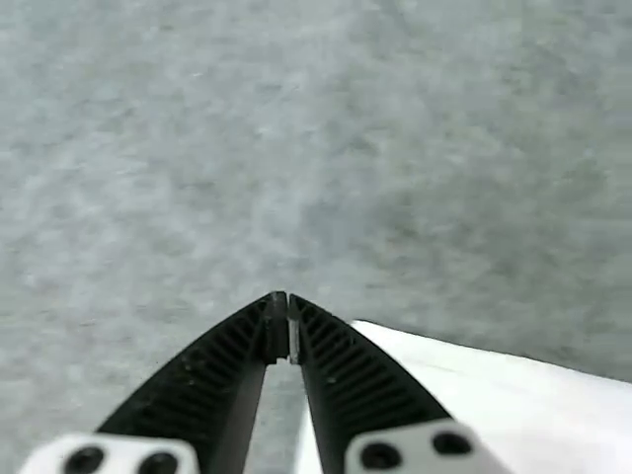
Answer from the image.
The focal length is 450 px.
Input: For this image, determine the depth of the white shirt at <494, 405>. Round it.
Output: Estimated at 19 centimeters.
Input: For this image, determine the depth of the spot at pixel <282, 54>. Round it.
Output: Estimated at 18 centimeters.
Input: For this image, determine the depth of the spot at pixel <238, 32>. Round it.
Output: Estimated at 18 centimeters.
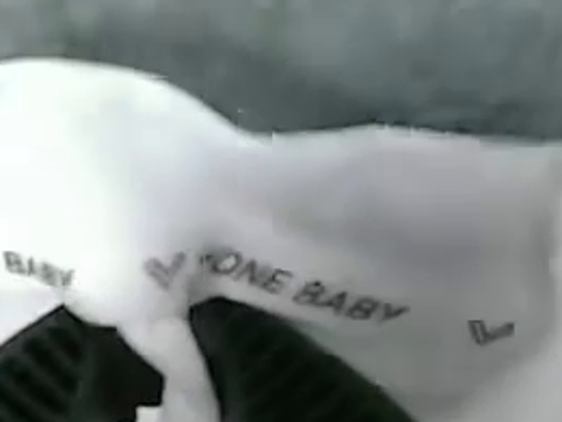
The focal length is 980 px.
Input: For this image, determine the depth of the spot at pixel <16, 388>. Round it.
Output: Estimated at 10 centimeters.
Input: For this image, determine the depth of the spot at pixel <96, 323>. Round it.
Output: Estimated at 13 centimeters.
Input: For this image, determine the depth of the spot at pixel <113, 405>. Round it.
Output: Estimated at 12 centimeters.
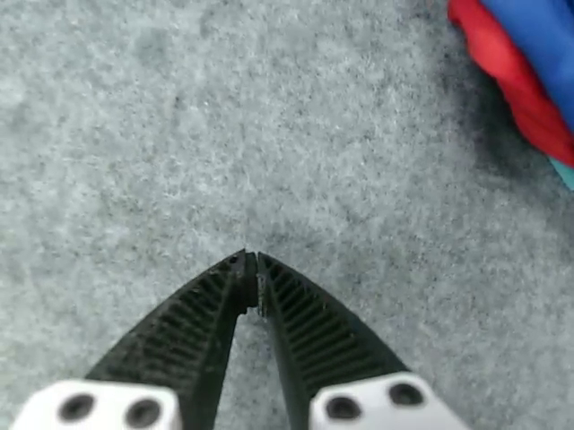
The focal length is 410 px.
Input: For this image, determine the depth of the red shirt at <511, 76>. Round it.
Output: Estimated at 13 centimeters.
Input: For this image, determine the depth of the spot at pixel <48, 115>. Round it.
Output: Estimated at 15 centimeters.
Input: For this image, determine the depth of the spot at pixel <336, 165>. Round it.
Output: Estimated at 17 centimeters.
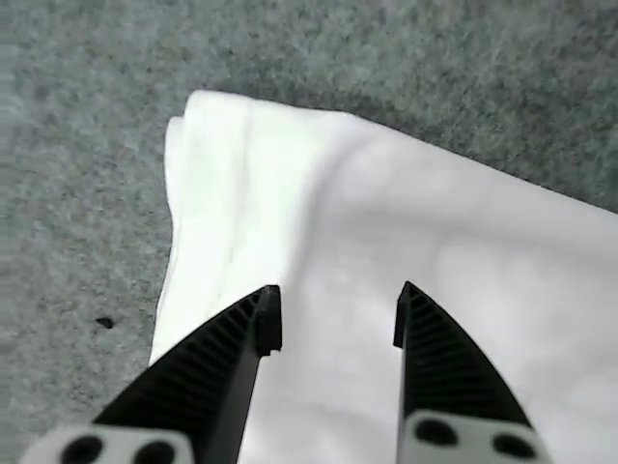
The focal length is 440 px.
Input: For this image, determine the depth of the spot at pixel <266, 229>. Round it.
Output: Estimated at 15 centimeters.
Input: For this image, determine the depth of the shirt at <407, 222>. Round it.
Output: Estimated at 15 centimeters.
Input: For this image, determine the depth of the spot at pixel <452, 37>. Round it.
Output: Estimated at 13 centimeters.
